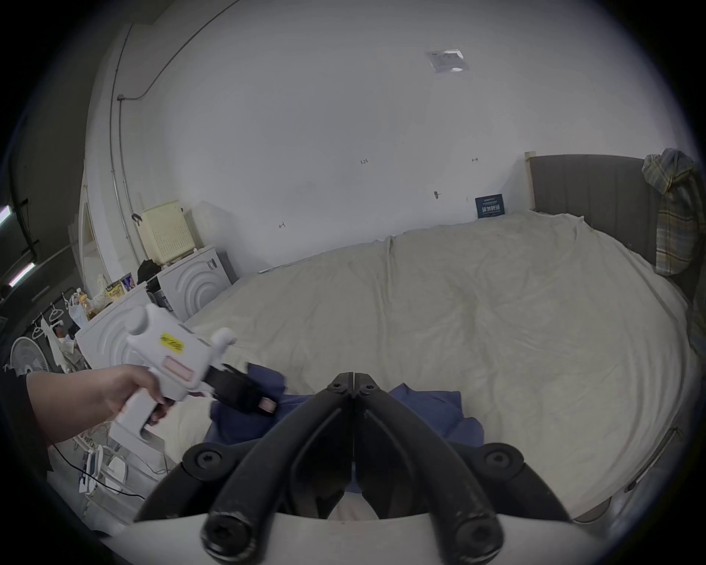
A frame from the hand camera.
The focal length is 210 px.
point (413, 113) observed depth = 33.7 in.
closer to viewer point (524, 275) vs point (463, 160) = Point (524, 275).
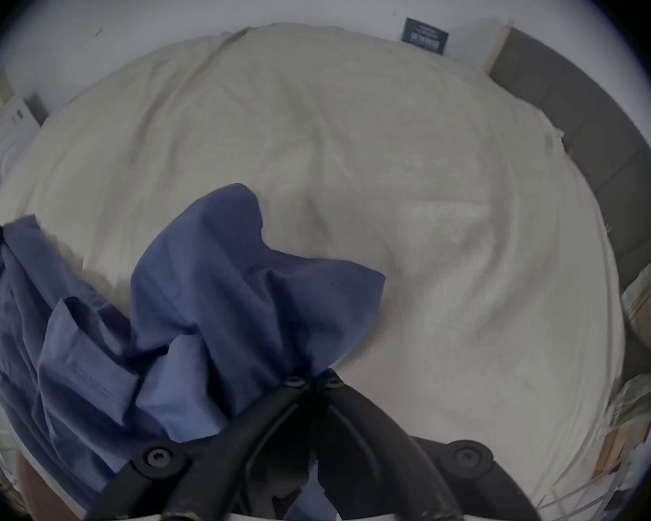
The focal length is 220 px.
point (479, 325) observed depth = 4.8 in.
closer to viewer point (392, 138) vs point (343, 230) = Point (343, 230).
